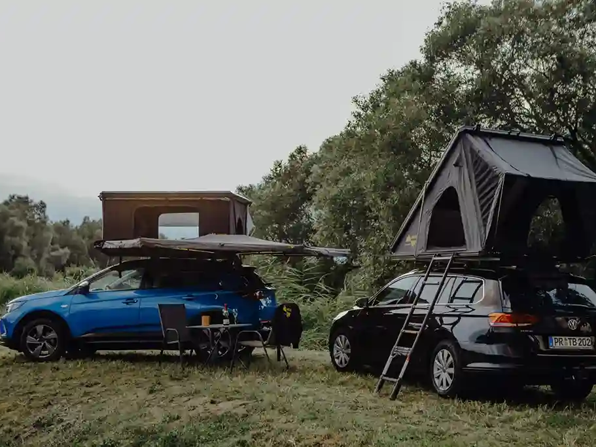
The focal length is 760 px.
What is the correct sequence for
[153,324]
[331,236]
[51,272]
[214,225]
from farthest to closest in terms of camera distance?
[51,272]
[331,236]
[214,225]
[153,324]

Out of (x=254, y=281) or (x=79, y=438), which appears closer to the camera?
(x=79, y=438)

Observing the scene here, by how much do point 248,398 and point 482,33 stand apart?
10.7 meters

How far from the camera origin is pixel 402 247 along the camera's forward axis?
1044 centimetres

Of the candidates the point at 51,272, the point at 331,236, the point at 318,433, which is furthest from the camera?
the point at 51,272

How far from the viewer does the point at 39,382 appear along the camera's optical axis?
30.7ft

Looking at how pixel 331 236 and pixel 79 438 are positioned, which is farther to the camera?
pixel 331 236

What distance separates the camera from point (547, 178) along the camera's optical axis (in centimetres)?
827

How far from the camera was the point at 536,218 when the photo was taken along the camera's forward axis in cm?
1532

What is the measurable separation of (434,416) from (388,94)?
12.4 metres

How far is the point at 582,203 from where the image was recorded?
30.2 feet

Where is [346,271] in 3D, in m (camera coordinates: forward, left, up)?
(21.61, -1.38, -1.38)

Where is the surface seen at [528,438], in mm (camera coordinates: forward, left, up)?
(6430, -1966, -1827)

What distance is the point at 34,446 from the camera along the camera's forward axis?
713 cm

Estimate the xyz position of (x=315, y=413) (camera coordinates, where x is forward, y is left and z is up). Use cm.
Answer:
(714, -16, -179)

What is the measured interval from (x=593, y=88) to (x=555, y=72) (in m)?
0.82

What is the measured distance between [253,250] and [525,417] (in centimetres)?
495

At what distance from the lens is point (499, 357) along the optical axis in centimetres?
769

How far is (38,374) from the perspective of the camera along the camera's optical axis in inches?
389

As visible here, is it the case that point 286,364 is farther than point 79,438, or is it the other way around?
point 286,364

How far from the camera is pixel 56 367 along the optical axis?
1028cm

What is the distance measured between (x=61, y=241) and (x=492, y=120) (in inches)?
1826

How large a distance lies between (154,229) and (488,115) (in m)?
7.47
